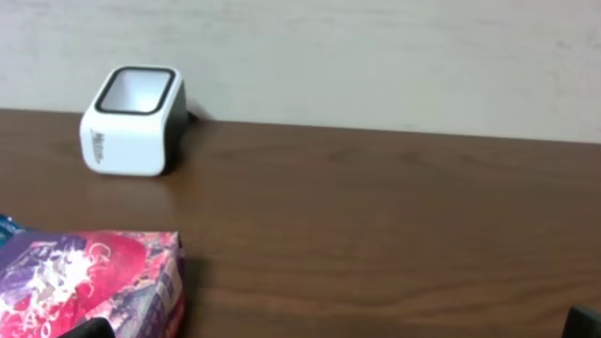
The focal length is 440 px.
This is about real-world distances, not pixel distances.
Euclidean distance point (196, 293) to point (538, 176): 0.399 metres
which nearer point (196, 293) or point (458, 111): point (196, 293)
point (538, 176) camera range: 0.495 metres
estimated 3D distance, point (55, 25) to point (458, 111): 0.529 metres
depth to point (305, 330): 0.300 metres
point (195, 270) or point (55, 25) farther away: point (55, 25)
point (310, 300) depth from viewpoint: 0.325 metres
